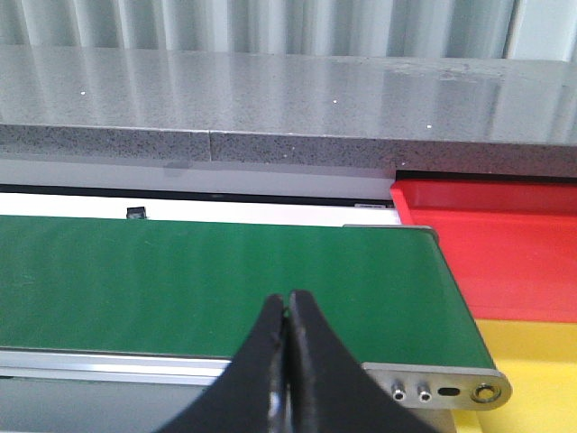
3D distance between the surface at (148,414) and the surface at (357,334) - 13.5 cm
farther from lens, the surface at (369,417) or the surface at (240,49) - the surface at (240,49)
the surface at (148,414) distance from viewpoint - 26.9 cm
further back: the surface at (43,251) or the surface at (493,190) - the surface at (493,190)
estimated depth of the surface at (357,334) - 26.5 cm
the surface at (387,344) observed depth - 25.9 cm
